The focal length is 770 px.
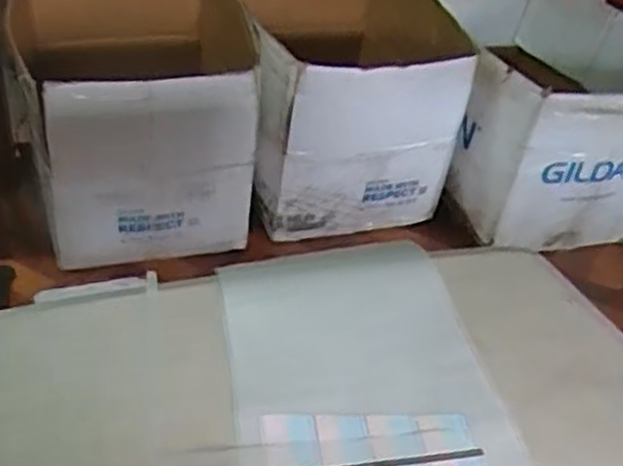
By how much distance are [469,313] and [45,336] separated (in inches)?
11.62

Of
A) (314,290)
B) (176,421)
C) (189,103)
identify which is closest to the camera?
(176,421)

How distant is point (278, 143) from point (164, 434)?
116.1 cm

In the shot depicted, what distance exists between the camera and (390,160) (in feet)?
5.35

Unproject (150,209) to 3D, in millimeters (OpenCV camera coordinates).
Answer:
(-319, -46, 1505)

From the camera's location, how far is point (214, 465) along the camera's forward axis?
438 millimetres

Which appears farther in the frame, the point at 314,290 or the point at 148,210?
the point at 148,210

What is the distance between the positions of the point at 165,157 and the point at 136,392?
101.1cm

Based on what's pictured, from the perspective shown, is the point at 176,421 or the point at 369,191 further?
the point at 369,191

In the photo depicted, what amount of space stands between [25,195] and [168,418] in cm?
132.6

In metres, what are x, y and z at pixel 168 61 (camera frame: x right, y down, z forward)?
(-0.295, -0.354, 1.564)

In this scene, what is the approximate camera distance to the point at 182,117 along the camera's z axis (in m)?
1.37

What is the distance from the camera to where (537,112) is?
5.082ft

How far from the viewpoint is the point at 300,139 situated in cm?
156.3

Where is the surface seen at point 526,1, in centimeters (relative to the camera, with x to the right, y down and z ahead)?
(55.9, -60.5, 202.8)

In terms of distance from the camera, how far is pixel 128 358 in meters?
0.50

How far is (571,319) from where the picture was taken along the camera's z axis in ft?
1.85

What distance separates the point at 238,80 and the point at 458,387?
0.99m

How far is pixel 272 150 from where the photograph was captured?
157.5cm

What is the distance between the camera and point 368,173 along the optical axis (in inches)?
64.40

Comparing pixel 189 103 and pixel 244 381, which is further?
pixel 189 103

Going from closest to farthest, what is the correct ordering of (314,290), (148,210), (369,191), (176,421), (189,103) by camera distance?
(176,421), (314,290), (189,103), (148,210), (369,191)

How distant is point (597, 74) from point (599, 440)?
162.6 centimetres
